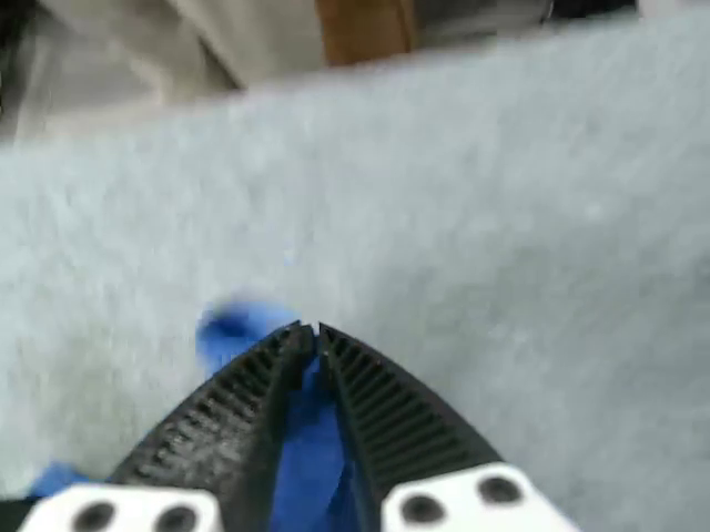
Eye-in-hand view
Which is nearer in depth, the point at (53, 41) or the point at (455, 287)?
A: the point at (455, 287)
B: the point at (53, 41)
Answer:
A: the point at (455, 287)
What's the spatial distance between the point at (520, 249) and the point at (128, 431)?
A: 5.7 cm
B: 50.3 cm
C: 24.3 cm
D: 11.7 cm
Answer:
C: 24.3 cm
How far back from the lens is the point at (128, 431)?
A: 55.0 cm
B: 29.6 cm
C: 190.0 cm
D: 102.3 cm
Answer:
B: 29.6 cm
Am I right that the point at (483, 166) is closer to the camera than the point at (175, 155), or not?
A: No
B: Yes
Answer:
B: Yes
